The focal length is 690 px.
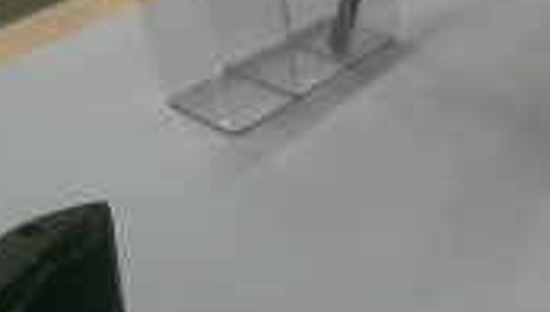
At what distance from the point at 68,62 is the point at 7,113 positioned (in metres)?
0.055

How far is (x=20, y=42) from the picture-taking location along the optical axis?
515 millimetres

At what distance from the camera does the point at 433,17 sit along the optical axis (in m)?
0.418

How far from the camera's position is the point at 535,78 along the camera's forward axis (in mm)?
348

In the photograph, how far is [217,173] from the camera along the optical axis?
0.317 metres

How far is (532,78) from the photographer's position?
1.141 ft

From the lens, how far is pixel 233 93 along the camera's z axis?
32.8cm

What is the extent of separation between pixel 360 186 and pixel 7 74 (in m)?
0.233

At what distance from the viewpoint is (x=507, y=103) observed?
331mm

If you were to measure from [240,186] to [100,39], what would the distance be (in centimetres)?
18.6

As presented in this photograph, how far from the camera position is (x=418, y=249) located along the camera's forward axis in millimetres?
259

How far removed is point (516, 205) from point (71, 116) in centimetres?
23.0

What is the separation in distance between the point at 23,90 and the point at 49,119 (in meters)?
0.040

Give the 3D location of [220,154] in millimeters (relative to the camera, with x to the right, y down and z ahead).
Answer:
(-24, 0, 329)

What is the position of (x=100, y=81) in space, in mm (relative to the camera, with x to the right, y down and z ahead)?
(-95, -41, 402)

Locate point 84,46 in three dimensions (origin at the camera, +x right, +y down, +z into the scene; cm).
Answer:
(-11.3, -6.6, 44.0)

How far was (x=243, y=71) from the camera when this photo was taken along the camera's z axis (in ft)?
1.068
